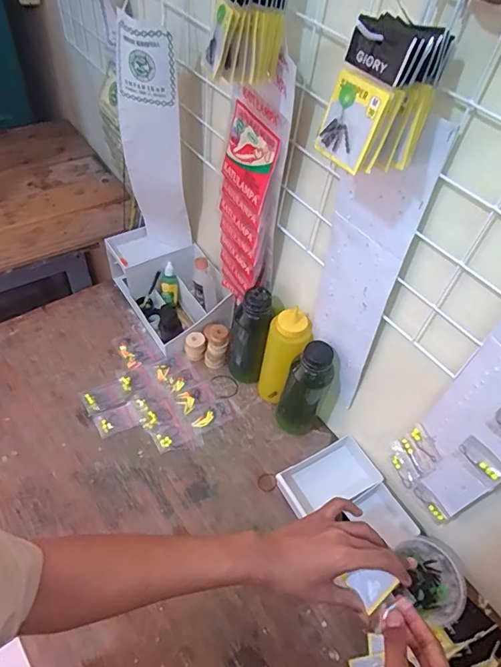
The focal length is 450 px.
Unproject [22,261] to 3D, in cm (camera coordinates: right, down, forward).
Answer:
(-40.6, -12.9, 80.5)

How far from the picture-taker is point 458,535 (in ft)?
1.97

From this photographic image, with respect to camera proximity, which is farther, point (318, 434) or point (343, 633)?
point (318, 434)

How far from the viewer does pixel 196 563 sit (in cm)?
41.7

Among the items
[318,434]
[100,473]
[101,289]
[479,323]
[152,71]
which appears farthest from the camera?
[101,289]

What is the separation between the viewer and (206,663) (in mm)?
539

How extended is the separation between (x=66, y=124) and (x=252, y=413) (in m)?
0.81

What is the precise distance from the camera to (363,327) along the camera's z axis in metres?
0.55

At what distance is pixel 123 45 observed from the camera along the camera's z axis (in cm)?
54.5

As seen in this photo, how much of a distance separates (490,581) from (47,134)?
1158 millimetres

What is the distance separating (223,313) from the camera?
2.582 feet

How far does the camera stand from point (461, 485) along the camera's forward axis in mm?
510

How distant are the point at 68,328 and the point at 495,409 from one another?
0.70 meters

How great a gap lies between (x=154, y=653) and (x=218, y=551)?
220 millimetres

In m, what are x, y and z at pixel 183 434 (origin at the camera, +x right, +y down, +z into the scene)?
(-0.105, 0.158, 0.707)

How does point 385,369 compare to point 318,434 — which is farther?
point 318,434

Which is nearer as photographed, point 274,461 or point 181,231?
point 274,461

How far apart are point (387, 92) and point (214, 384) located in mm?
547

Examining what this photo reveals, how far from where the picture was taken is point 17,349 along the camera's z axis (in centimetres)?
79.4

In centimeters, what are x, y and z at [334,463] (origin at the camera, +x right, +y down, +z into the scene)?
(12.9, 19.9, 69.5)

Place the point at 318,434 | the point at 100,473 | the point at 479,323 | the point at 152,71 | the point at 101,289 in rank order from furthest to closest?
the point at 101,289
the point at 318,434
the point at 100,473
the point at 152,71
the point at 479,323

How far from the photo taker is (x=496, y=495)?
511 millimetres

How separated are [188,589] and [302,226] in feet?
1.42
